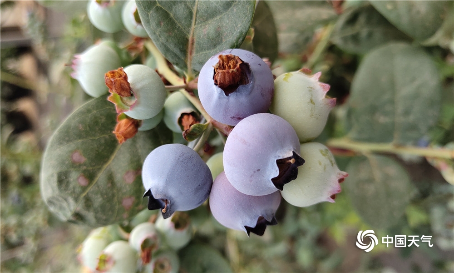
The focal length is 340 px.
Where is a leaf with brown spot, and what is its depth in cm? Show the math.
Location: (95, 167)
Opposite edges: (70, 221), (114, 106)
Apparent size = √((114 − 70)² + (221 − 106)²) = 123 px
True size ≈ 2.8 cm
Depth = focal length × true size ÷ apparent size = 340 × 2.8 ÷ 123 = 7.7 cm
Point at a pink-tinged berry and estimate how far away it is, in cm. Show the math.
Location: (302, 103)
Opposite edges: (286, 73), (318, 134)
Apparent size = √((318 − 286)² + (134 − 73)²) = 69 px
True size ≈ 1.3 cm
Depth = focal length × true size ÷ apparent size = 340 × 1.3 ÷ 69 = 6.4 cm
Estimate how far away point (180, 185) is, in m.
0.061
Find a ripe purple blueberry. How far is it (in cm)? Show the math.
Location: (262, 154)
Opposite edges: (243, 193), (280, 117)
Apparent size = √((280 − 243)² + (193 − 117)²) = 85 px
True size ≈ 1.4 cm
Depth = focal length × true size ÷ apparent size = 340 × 1.4 ÷ 85 = 5.6 cm
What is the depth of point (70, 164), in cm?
7.5
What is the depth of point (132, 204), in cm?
8.0
